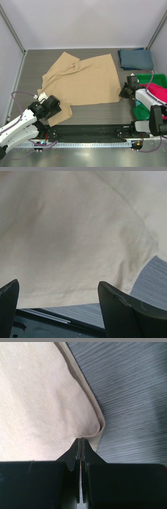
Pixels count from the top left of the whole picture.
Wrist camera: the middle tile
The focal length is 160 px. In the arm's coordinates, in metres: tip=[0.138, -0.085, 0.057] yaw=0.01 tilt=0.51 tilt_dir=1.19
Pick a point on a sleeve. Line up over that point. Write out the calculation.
Sleeve: at (66, 236)
Going straight down, the gripper lands at: (51, 266)
Gap right in the picture ~ 0.017 m
Gap up in the picture ~ 0.035 m
Picture right, in the arm's axes = (cos(yaw), sin(yaw)) = (cos(0.01), sin(0.01)) = (1.000, 0.010)
Picture up, in the arm's axes = (-sin(yaw), cos(yaw)) = (-0.010, 1.000)
Move = gap right * picture right + gap up * picture up = 0.017 * (1.000, 0.010) + 0.035 * (-0.010, 1.000) = (0.017, 0.035) m
New position = tip + move = (0.138, -0.085) + (0.017, 0.035) = (0.155, -0.050) m
Length of the move = sqrt(0.017**2 + 0.035**2) = 0.039 m
Lined up to begin with (within 0.02 m)? 0.039 >= 0.02, so no
